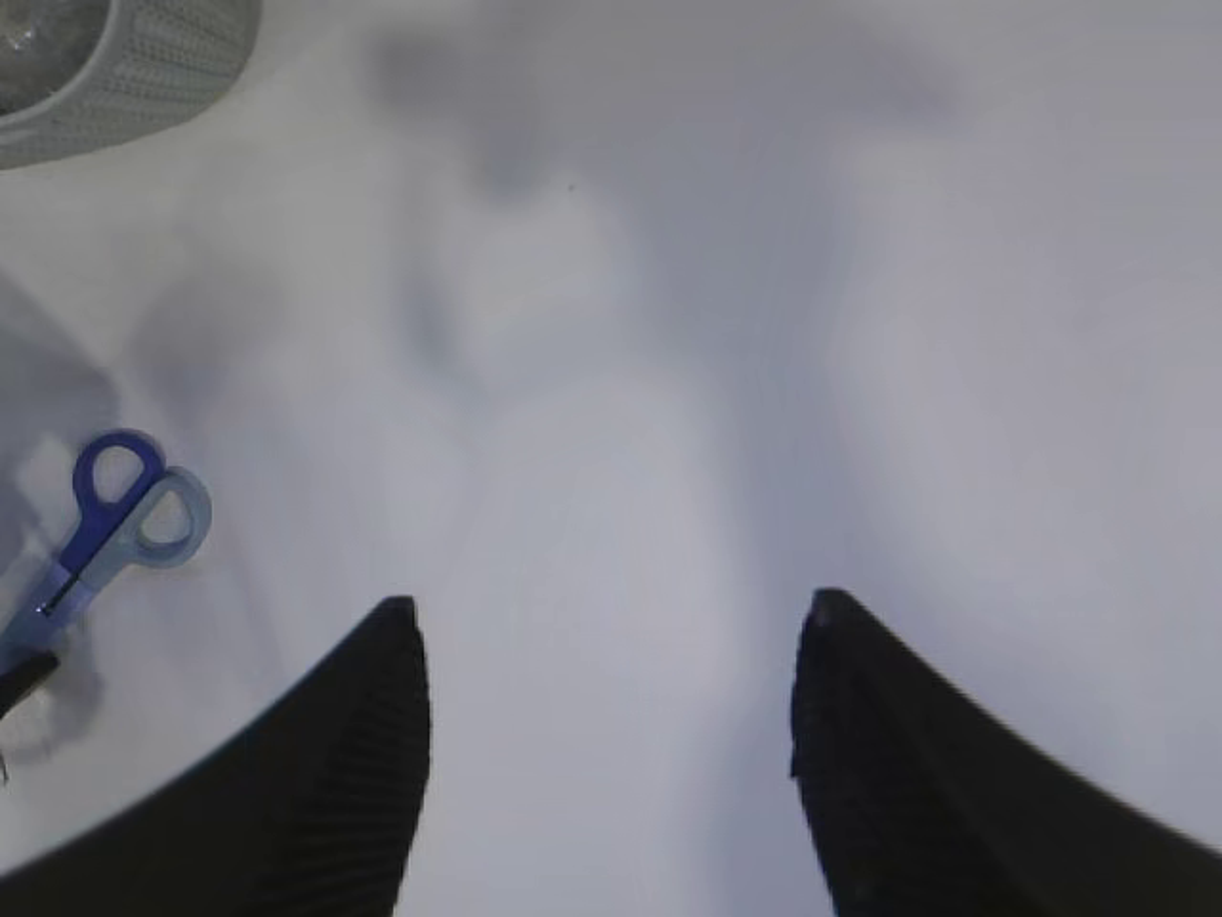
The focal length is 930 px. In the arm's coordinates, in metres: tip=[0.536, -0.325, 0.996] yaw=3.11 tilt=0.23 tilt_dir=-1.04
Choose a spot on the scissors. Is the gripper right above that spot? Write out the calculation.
Scissors: pixel (111, 539)
Going straight down, the gripper lands at: (668, 367)
Gap right in the picture ~ -0.193 m
Gap up in the picture ~ -0.062 m
Picture right, in the arm's axes = (cos(yaw), sin(yaw)) = (cos(3.11), sin(3.11)) = (-1.000, 0.032)
Picture up, in the arm's axes = (-sin(yaw), cos(yaw)) = (-0.032, -1.000)
Move = gap right * picture right + gap up * picture up = -0.193 * (-1.000, 0.032) + (-0.062) * (-0.032, -1.000) = (0.195, 0.056) m
Goal = tip + move = (0.536, -0.325) + (0.195, 0.056) = (0.731, -0.269) m
Distance to move = sqrt(0.195**2 + 0.056**2) = 0.203 m
Lined up (within 0.02 m)? 0.203 >= 0.02, so no
